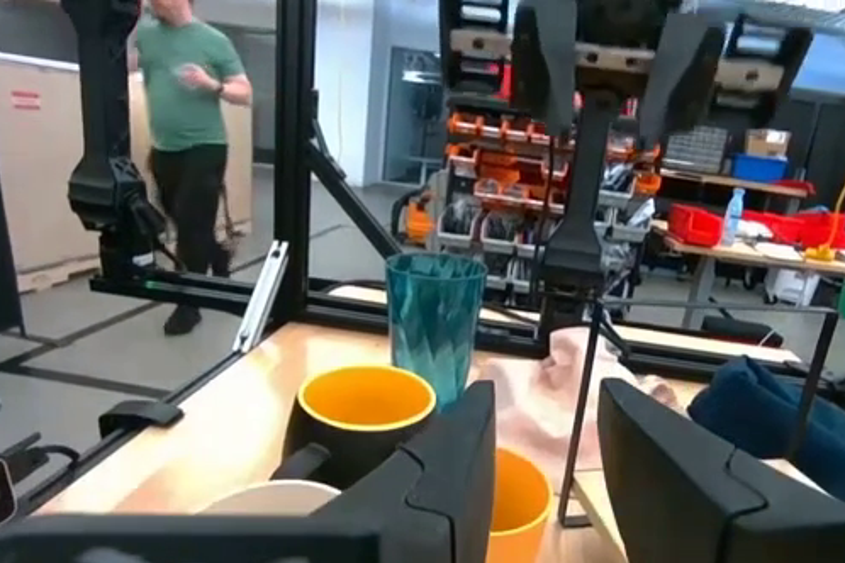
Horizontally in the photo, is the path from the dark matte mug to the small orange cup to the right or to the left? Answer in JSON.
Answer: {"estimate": "right"}
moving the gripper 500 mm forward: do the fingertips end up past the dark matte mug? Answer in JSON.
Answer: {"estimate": true}
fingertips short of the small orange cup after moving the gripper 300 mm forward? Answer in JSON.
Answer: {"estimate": false}
